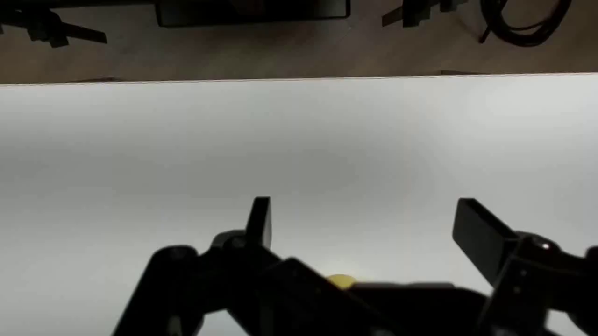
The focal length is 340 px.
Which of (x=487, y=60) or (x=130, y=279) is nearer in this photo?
(x=130, y=279)

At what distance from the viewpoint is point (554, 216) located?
55.5 centimetres

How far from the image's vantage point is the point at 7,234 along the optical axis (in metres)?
0.500

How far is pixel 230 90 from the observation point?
461 mm

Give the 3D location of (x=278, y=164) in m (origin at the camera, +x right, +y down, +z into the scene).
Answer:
(-0.033, -0.007, 0.496)

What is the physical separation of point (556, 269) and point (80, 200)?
552 millimetres

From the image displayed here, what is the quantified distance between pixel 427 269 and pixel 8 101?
65.7 centimetres

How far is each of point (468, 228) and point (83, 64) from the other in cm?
148.7

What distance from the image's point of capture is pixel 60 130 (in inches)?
18.21

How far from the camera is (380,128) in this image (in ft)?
1.609

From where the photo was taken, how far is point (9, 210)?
489 mm

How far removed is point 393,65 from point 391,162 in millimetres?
944

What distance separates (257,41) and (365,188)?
954mm

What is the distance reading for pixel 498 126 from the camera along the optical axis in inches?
19.76

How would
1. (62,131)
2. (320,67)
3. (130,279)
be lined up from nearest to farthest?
(62,131), (130,279), (320,67)

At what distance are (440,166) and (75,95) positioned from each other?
0.518 meters

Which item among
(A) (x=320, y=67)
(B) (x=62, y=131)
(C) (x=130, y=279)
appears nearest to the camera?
(B) (x=62, y=131)

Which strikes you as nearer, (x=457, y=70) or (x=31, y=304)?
(x=31, y=304)

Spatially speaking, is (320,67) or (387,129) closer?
(387,129)

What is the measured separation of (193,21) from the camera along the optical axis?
115.5cm

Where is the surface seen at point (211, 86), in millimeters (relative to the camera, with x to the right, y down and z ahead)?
(-119, -112, 459)

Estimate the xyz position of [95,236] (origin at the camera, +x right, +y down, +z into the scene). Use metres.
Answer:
(-0.305, 0.100, 0.510)

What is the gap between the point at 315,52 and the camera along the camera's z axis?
1.304m
